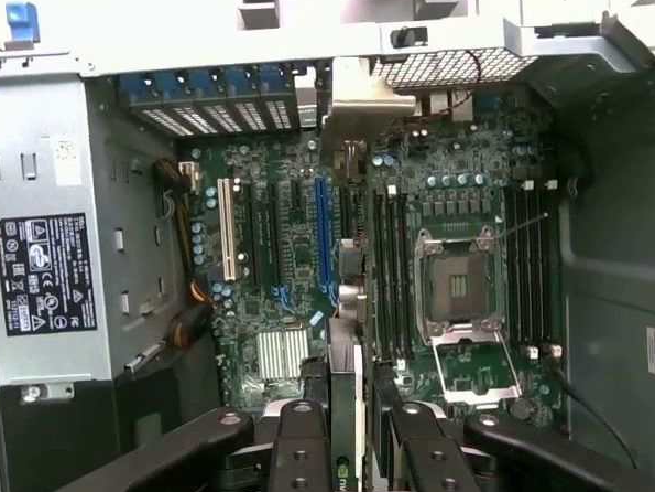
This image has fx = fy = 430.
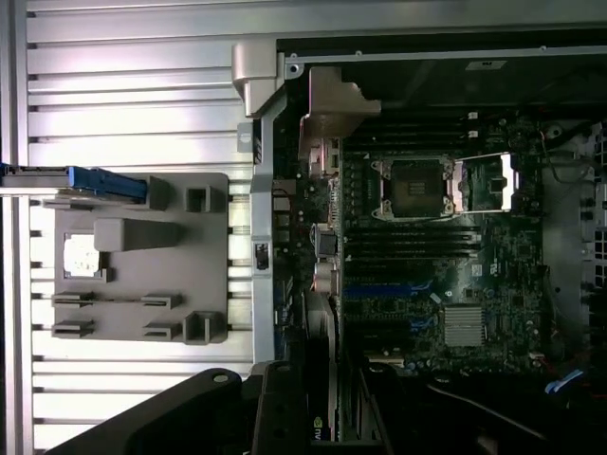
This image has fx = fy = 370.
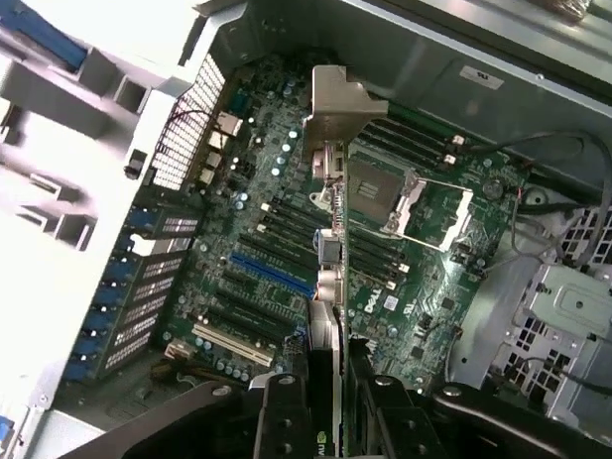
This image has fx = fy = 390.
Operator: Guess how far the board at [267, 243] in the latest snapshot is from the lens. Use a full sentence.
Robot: The board at [267, 243] in the latest snapshot lies at roughly 399 millimetres from the camera.
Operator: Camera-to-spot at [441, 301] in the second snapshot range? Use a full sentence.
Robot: The camera's distance to the spot at [441, 301] in the second snapshot comes out to 429 millimetres.
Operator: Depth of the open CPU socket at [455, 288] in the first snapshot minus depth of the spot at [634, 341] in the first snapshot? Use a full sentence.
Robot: Relative to the camera, the open CPU socket at [455, 288] in the first snapshot is deeper than the spot at [634, 341] in the first snapshot by 82 millimetres.
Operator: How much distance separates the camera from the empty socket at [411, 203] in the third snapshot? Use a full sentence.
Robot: Measured from the camera, the empty socket at [411, 203] in the third snapshot is 385 millimetres away.
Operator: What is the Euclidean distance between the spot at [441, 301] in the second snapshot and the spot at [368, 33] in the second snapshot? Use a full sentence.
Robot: The real-world distance between the spot at [441, 301] in the second snapshot and the spot at [368, 33] in the second snapshot is approximately 328 millimetres.
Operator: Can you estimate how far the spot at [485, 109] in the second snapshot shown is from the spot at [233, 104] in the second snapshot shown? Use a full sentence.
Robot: From the spot at [233, 104] in the second snapshot shown to the spot at [485, 109] in the second snapshot shown it is 295 millimetres.
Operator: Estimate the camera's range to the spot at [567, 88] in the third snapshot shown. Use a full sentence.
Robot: The spot at [567, 88] in the third snapshot shown lies at roughly 246 millimetres from the camera.
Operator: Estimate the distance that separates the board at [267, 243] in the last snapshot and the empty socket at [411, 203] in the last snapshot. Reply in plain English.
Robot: Straight-line distance, the board at [267, 243] in the last snapshot to the empty socket at [411, 203] in the last snapshot: 149 millimetres.
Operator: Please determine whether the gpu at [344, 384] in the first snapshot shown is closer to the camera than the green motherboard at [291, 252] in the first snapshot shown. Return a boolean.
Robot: True
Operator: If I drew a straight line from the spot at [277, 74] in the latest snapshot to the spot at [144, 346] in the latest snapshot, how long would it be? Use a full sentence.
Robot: A string stretched from the spot at [277, 74] in the latest snapshot to the spot at [144, 346] in the latest snapshot would measure 306 millimetres.
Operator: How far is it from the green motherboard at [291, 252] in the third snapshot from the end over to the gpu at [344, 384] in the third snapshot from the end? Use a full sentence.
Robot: Taking depth into account, the green motherboard at [291, 252] in the third snapshot from the end and the gpu at [344, 384] in the third snapshot from the end are 249 millimetres apart.
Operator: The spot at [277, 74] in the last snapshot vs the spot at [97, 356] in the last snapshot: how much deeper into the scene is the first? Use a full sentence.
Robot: The distance from the camera to the spot at [277, 74] in the last snapshot minus the distance to the spot at [97, 356] in the last snapshot comes out to 104 millimetres.
